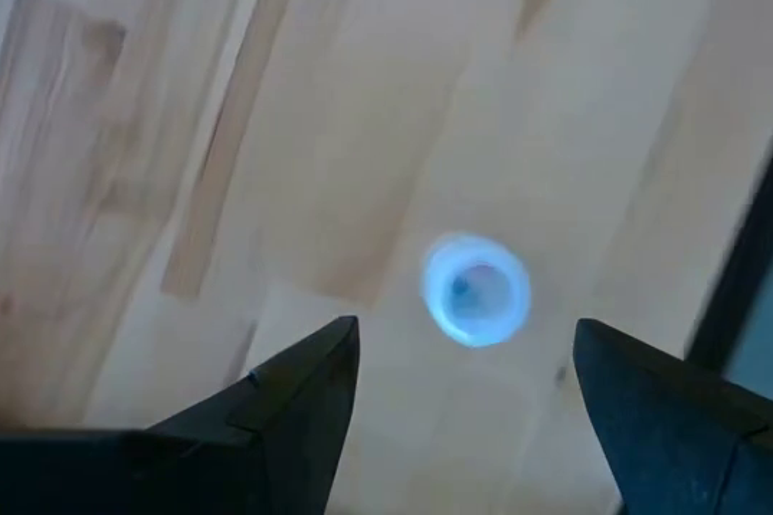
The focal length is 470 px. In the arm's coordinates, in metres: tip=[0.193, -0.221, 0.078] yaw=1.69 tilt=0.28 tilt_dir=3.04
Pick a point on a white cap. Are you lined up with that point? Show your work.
White cap: pixel (475, 291)
Spot straight below the gripper: (442, 283)
Error right in the picture ≈ 0.016 m
Error up in the picture ≈ -0.004 m
Picture right, in the arm's axes = (cos(yaw), sin(yaw)) = (cos(1.69), sin(1.69)) = (-0.119, 0.993)
Picture up, in the arm's axes = (-sin(yaw), cos(yaw)) = (-0.993, -0.119)
Move = error right * picture right + error up * picture up = 0.016 * (-0.119, 0.993) + (-0.004) * (-0.993, -0.119) = (0.002, 0.016) m
New position = tip + move = (0.193, -0.221) + (0.002, 0.016) = (0.195, -0.205) m
Length of the move = sqrt(0.002^2 + 0.016^2) = 0.016 m
Lined up (within 0.02 m)? 0.016 < 0.02, so yes
